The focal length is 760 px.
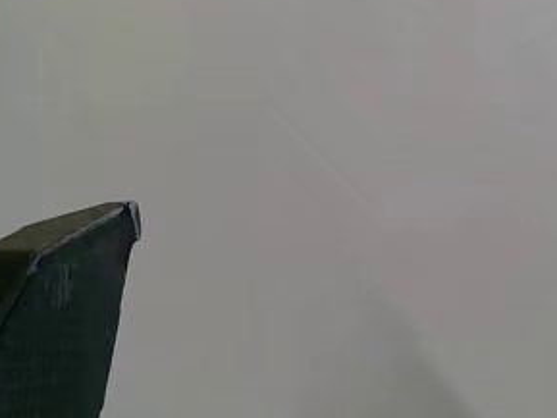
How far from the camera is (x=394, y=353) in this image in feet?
0.477

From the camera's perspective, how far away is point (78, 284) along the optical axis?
8.4cm

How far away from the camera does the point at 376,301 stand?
154mm

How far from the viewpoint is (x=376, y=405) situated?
137 millimetres

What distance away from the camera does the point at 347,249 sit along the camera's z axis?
0.536 feet

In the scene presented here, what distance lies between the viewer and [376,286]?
157mm
